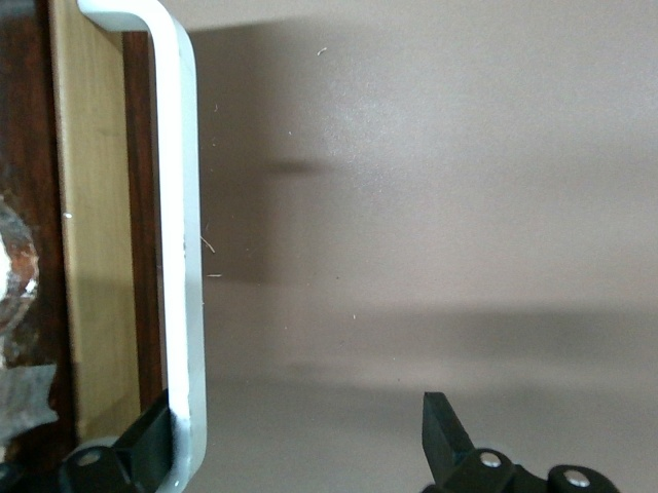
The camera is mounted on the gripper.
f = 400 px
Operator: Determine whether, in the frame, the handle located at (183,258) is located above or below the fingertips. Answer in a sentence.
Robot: In the frame, the handle located at (183,258) is above the fingertips.
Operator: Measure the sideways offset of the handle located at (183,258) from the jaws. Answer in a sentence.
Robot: In the left-right direction, the handle located at (183,258) is displaced from the claw by 3.6 centimetres to the left.
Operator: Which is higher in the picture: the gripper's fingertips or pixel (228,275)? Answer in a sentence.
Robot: Pixel (228,275) is higher in the picture.
